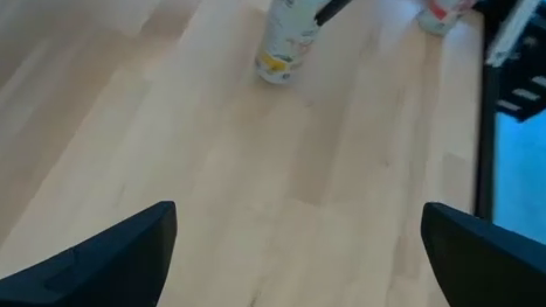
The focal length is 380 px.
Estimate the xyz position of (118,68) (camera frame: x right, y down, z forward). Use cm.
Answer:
(-18.2, -10.1, 44.0)

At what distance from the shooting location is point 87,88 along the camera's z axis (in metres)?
0.42

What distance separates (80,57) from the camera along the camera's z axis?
0.43 metres

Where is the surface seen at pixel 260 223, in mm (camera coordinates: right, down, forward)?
(-14, 75, 406)

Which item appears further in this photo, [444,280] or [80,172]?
[80,172]

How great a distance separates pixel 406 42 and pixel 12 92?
1.714 feet

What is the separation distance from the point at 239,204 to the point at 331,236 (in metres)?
0.11

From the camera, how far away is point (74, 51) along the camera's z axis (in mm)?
434

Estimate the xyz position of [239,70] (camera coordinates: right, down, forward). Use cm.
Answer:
(-4.4, -10.5, 47.9)

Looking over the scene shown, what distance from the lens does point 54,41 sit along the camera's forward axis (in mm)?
433

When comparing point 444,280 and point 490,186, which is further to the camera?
point 490,186

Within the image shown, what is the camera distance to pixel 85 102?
41.4 cm

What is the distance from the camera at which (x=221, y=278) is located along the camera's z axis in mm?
375

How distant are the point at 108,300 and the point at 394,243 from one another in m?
0.41

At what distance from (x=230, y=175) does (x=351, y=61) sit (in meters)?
0.24

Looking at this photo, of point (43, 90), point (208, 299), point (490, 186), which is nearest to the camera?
point (208, 299)

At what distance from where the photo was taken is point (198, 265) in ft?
1.23

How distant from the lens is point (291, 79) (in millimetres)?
493

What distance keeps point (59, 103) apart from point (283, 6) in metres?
0.26

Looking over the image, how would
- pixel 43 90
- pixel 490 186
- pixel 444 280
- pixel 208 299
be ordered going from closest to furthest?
pixel 444 280 < pixel 208 299 < pixel 43 90 < pixel 490 186

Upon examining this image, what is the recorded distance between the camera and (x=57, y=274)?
0.06m

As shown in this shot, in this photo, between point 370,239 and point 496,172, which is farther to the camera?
point 496,172

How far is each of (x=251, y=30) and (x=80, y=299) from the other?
0.49 metres
